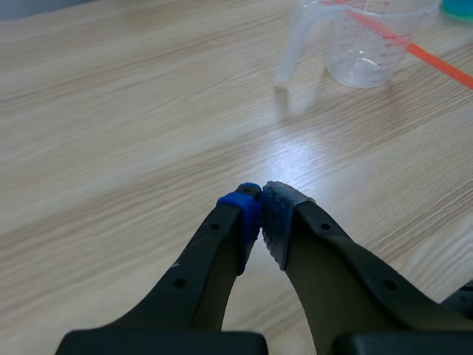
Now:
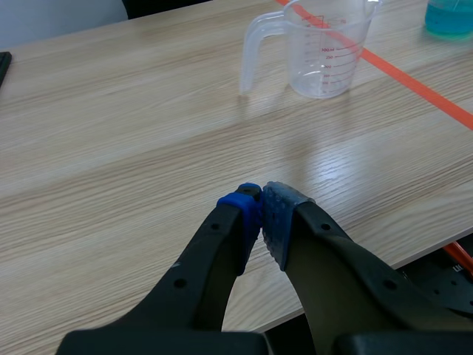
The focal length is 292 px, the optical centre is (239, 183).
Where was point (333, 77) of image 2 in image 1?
[380, 66]
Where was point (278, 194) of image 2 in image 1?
on the gripper
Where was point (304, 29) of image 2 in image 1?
[366, 14]
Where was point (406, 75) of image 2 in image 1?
[440, 60]
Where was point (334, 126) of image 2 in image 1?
[385, 118]
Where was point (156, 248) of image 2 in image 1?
hidden
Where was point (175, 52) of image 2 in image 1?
[185, 36]
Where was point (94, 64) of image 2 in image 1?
[92, 52]
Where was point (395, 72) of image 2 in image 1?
[427, 57]
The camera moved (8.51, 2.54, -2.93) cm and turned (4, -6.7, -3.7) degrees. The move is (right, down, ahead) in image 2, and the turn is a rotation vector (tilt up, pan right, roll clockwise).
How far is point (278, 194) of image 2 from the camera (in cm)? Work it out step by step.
Same point in image 1: it moves with the camera, so can't triangulate
Depth by eye ≈ 10.5 cm
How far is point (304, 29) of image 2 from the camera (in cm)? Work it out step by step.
Same point in image 1: (366, 14)
Lens distortion: small
With the camera's turn undone = (366, 14) rotated by (-4, 6.7, 3.7) degrees = (414, 41)
Parallax in x = 414 - 304 = 110 px
Pixels from centre = 414 - 239 = 175 px
Depth = (focal length · move right - pixels from centre · move ahead) / parallax = (292 · 8.51 - 175 · (-2.93)) / 110 = (2484.92 - (-512.75)) / 110 = 2997.67 / 110 = 27.3 cm
